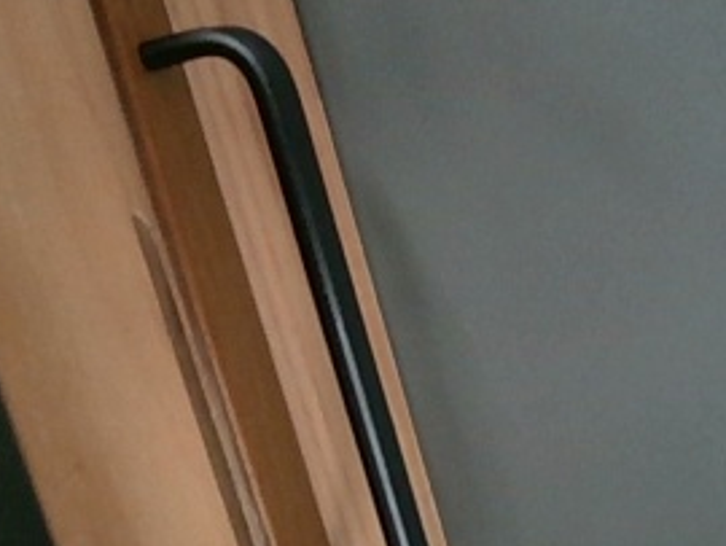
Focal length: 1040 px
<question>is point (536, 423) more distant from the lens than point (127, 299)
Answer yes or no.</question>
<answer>yes</answer>
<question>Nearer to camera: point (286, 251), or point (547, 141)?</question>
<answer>It's point (286, 251).</answer>
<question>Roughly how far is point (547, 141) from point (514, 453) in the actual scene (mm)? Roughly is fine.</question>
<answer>121 millimeters or so.</answer>
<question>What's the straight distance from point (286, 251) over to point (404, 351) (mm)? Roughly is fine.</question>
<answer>I'd say 112 millimeters.</answer>
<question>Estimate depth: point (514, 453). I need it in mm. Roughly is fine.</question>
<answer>I'd estimate 397 millimeters.</answer>
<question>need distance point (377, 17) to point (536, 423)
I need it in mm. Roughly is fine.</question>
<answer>Straight line: 162 millimeters.</answer>
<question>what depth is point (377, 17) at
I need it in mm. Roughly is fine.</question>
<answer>That's 366 millimeters.</answer>
